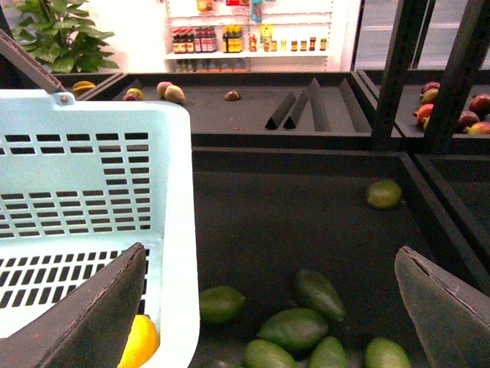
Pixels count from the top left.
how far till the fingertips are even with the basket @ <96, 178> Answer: It's 23.9 centimetres.
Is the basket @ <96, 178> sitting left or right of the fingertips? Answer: Left, that's it.
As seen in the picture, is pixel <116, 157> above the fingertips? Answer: Yes.
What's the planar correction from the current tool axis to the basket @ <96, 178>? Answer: Go 18.5 centimetres to the left and 10.0 centimetres down.
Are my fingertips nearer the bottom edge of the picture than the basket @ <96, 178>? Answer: Yes.
